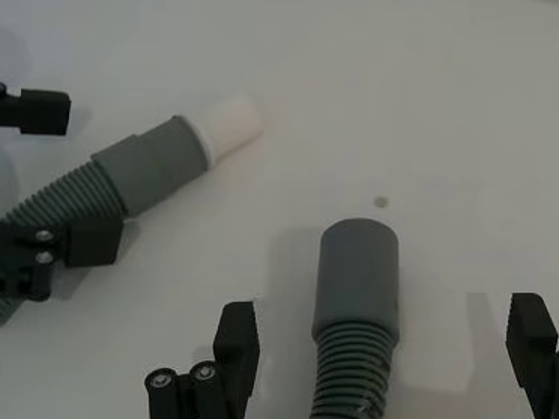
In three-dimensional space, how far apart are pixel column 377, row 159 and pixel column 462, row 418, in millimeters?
104 mm
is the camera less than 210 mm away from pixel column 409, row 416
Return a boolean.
True
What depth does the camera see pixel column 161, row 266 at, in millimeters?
211 mm
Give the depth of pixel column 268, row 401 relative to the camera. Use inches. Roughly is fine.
7 in
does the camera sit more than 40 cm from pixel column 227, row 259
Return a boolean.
False
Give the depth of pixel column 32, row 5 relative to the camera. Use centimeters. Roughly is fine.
31 cm
